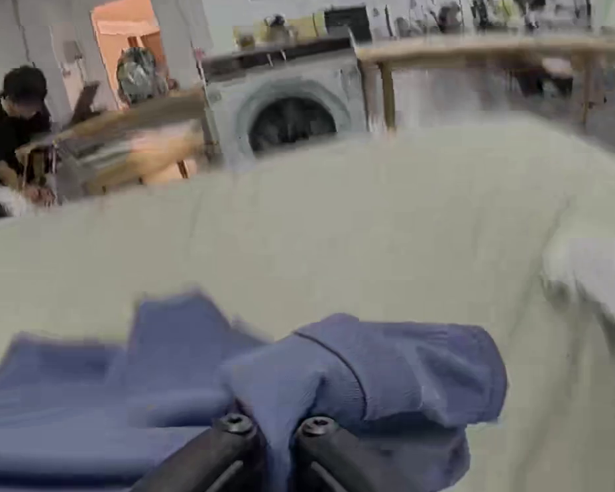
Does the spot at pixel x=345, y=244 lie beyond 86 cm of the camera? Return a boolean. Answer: False
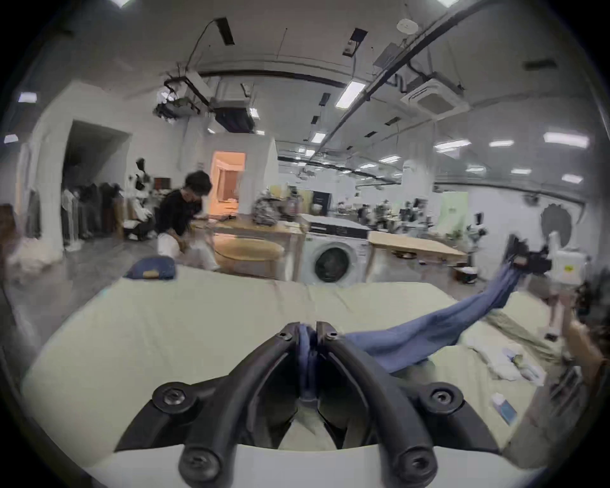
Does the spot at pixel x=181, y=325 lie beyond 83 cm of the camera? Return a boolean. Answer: False
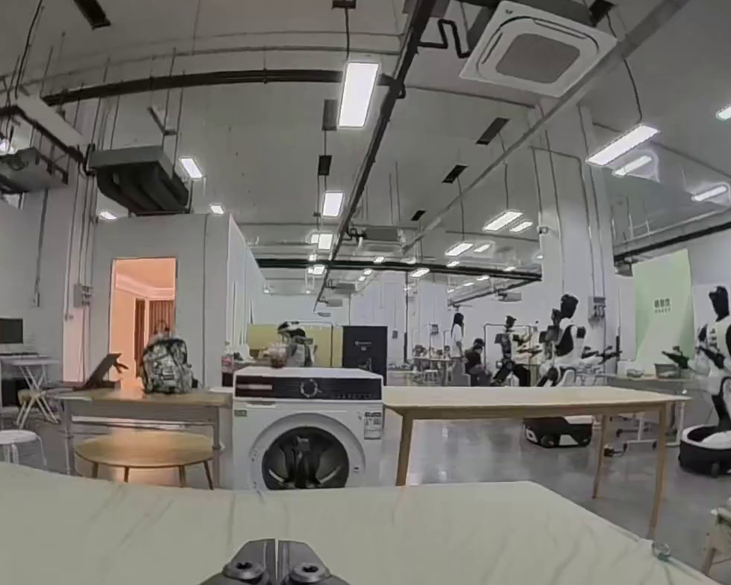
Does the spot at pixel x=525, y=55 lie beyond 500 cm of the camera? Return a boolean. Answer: False
